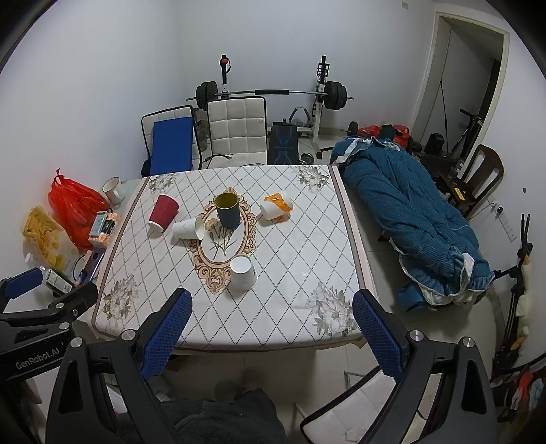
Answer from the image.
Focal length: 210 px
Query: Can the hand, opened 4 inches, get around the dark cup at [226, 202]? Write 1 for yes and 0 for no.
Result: 1
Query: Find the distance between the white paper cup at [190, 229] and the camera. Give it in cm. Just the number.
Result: 61.9
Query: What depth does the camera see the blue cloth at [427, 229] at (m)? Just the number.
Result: 1.065
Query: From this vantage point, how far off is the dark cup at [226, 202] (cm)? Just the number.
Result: 65.6
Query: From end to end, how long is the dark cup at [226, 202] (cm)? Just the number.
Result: 12.1
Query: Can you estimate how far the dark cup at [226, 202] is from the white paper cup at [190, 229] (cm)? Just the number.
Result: 14.1
